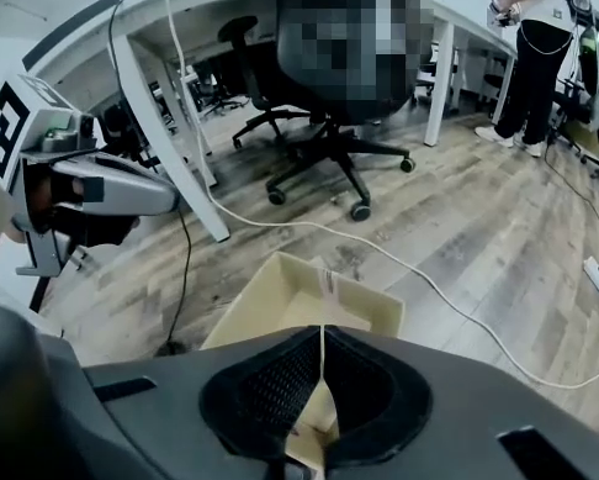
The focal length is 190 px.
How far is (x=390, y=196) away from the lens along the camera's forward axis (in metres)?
0.664

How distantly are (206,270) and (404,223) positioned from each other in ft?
2.311

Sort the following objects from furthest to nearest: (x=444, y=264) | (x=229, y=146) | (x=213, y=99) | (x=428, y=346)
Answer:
(x=213, y=99) > (x=229, y=146) > (x=444, y=264) > (x=428, y=346)

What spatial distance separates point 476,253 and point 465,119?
5.354 ft

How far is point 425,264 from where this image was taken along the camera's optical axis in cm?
46.4

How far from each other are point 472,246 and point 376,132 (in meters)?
0.976

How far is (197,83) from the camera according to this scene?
2114 millimetres

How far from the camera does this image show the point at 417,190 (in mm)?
654

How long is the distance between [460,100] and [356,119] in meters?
2.689

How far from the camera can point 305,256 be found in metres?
0.582

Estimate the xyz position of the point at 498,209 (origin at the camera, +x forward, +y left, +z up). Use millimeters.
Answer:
(497, -796, 119)

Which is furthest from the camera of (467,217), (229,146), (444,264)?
(229,146)

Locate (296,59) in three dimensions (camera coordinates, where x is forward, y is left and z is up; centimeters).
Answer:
(31.2, 2.1, 39.3)

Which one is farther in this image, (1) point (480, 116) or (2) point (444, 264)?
(1) point (480, 116)

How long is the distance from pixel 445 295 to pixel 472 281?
10.6 centimetres

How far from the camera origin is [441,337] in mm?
340

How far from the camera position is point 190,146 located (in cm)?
83.1

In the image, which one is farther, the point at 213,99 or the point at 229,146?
the point at 213,99

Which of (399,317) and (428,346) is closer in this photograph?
(399,317)

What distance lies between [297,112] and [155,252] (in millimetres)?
1315

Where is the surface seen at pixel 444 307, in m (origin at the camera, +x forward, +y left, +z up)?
(0.378, -0.364, -0.180)

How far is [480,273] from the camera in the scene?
39.3 cm

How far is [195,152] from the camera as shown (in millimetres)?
865
